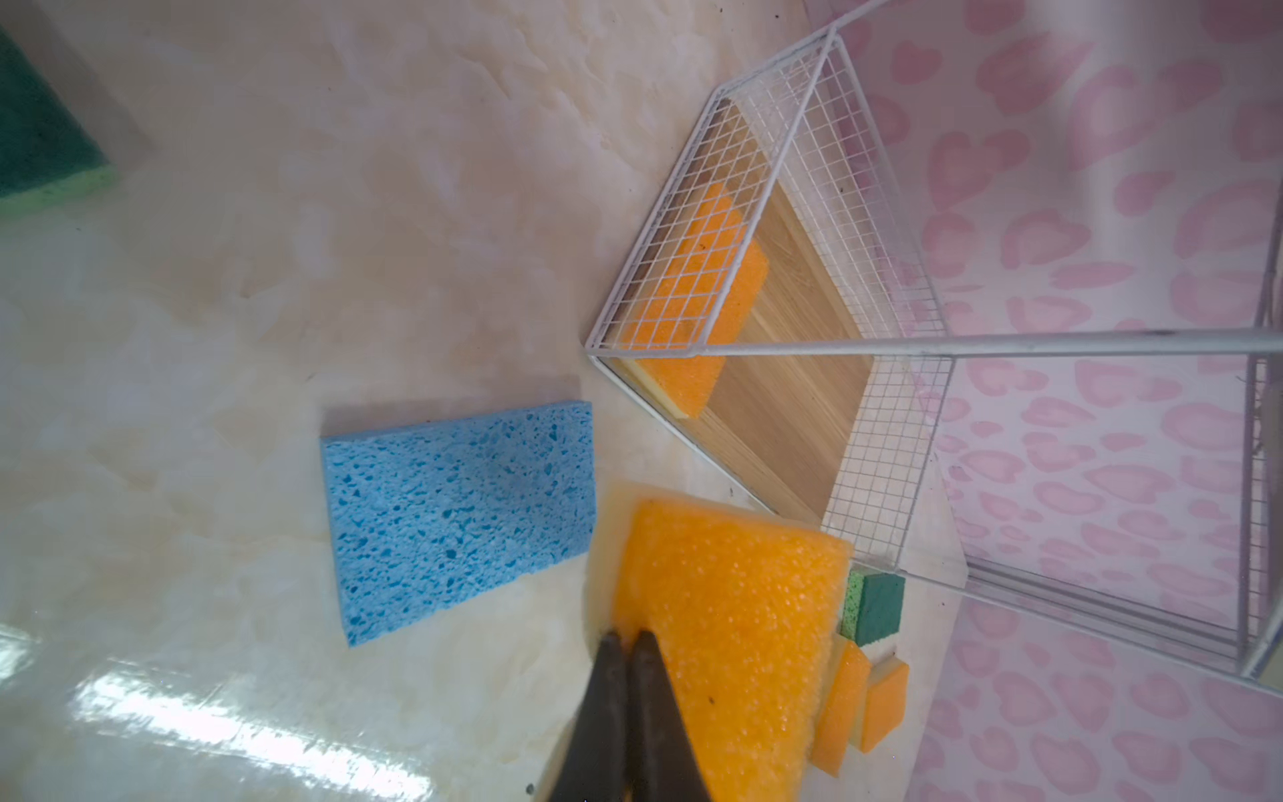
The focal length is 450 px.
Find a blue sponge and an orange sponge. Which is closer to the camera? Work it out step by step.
Blue sponge: pixel (461, 502), depth ≈ 19.8 cm
Orange sponge: pixel (889, 680), depth ≈ 54.1 cm
Compare the depths: 19.8 < 54.1
Closer to the camera: blue sponge
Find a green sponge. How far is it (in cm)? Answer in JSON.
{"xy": [875, 591], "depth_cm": 49.4}
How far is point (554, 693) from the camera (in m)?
0.26
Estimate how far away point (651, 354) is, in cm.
20.9
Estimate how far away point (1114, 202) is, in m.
0.37
